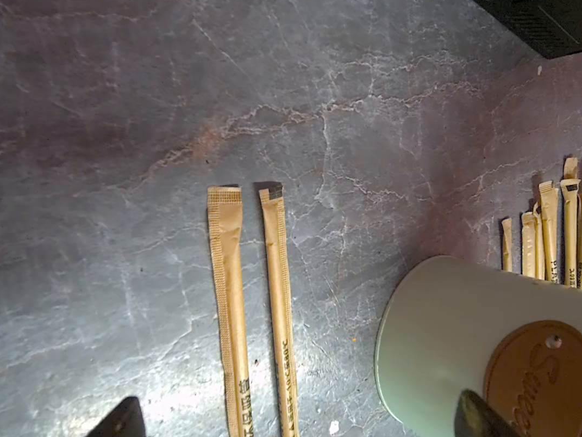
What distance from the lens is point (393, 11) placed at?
199 millimetres

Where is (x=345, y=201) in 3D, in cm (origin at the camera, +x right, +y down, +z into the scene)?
(2.9, -0.9, 19.6)

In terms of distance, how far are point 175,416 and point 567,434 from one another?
0.502ft

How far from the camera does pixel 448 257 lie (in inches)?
9.39

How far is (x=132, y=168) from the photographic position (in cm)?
14.3

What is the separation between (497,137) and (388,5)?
12.7cm

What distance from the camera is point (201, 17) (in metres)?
0.15

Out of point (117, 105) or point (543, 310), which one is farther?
point (543, 310)

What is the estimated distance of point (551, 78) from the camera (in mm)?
290

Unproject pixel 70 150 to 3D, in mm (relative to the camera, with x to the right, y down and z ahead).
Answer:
(-78, -23, 132)

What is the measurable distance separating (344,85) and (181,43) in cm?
8.3

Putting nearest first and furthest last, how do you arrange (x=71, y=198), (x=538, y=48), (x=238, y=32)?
1. (x=71, y=198)
2. (x=238, y=32)
3. (x=538, y=48)

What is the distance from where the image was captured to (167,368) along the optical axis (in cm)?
15.8

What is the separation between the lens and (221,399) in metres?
0.17

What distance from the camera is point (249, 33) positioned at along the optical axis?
16.0 centimetres

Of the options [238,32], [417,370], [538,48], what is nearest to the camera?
[238,32]

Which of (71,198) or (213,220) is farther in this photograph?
(213,220)

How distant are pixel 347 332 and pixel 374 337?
22 mm

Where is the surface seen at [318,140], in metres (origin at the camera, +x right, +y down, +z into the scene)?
(0.014, -0.037, 0.184)

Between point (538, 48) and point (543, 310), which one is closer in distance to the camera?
point (543, 310)

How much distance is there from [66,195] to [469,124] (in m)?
0.23

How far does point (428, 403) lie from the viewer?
0.614 ft

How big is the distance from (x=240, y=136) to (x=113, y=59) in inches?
2.17
